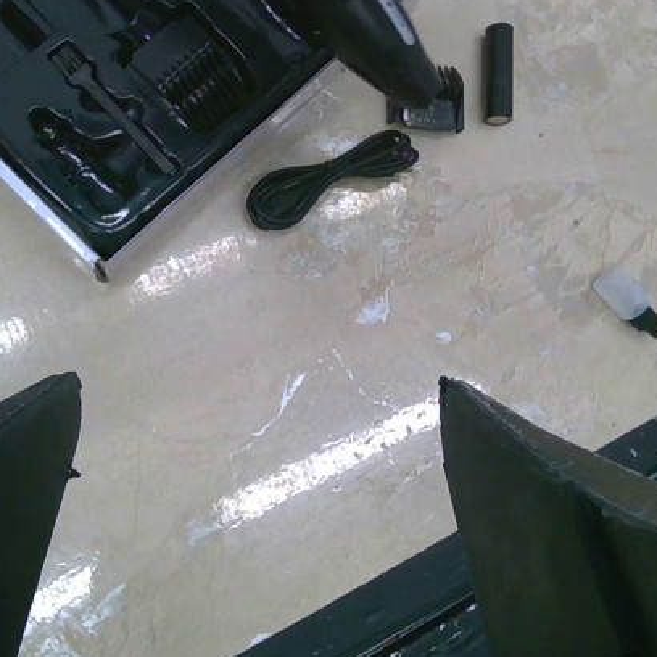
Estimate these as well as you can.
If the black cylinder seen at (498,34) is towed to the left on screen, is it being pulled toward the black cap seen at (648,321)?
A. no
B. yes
A. no
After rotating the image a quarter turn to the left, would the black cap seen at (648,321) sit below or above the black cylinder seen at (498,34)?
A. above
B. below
A. above
